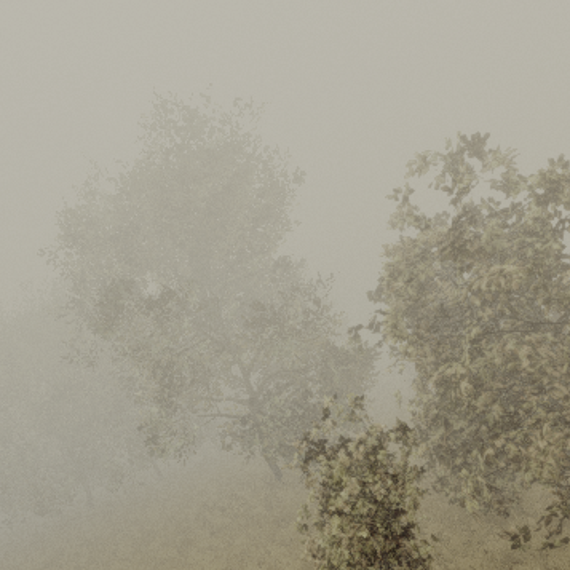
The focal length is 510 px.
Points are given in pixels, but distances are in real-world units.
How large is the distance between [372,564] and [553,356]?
4630mm

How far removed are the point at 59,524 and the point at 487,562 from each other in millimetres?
32885

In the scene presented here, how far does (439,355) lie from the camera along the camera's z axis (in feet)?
34.3

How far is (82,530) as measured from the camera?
92.1 ft

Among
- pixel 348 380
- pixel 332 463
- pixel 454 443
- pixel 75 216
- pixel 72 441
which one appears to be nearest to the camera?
pixel 332 463

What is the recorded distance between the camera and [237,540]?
16.2m

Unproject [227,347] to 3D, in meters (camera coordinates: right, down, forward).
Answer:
(-2.81, 2.93, 23.35)

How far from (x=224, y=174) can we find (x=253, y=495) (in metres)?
13.7

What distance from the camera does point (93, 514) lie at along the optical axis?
32760mm

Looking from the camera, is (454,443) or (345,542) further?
(454,443)

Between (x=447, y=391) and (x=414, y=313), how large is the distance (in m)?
2.72

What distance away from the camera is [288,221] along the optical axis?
2400cm

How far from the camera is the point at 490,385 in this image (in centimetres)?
1009

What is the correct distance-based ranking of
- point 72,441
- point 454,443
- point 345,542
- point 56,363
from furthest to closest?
1. point 56,363
2. point 72,441
3. point 454,443
4. point 345,542

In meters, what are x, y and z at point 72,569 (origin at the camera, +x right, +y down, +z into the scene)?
(-9.12, 12.22, 19.84)

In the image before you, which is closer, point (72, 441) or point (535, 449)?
point (535, 449)

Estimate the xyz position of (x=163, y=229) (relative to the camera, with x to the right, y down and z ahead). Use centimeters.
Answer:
(-560, -247, 2261)

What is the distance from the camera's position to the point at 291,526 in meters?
15.5

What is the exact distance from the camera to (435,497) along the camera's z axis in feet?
49.6

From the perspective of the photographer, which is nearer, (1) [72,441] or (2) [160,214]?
(2) [160,214]

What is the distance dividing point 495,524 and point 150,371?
1185 cm

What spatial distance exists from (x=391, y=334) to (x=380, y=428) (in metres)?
2.43
